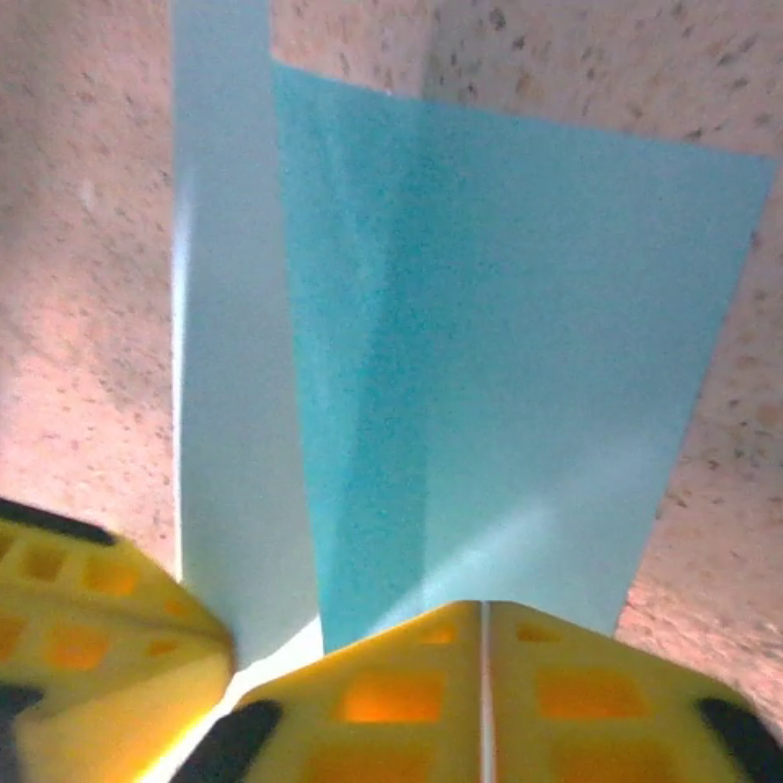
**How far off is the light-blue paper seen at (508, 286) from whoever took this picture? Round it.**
approx. 0.14 m

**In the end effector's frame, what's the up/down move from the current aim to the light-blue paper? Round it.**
up 0.03 m

